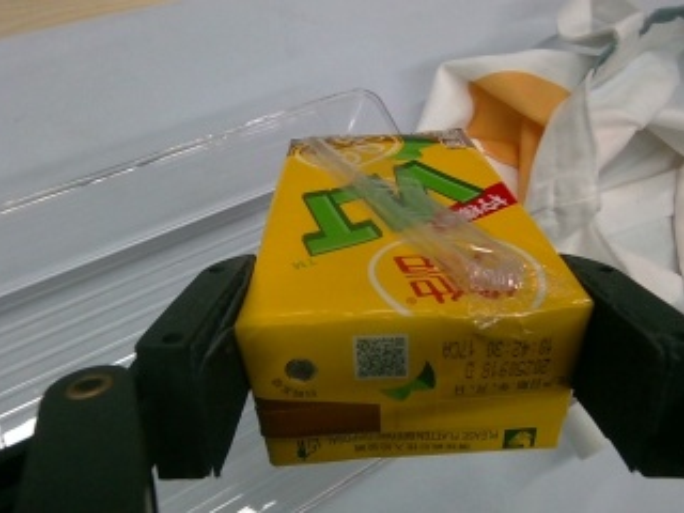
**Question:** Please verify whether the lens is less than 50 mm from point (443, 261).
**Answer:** no

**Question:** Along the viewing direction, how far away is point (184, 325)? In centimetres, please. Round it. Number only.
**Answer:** 7

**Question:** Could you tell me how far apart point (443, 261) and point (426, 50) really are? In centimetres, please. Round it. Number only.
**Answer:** 31

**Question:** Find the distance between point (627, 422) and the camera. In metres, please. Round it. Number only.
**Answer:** 0.07

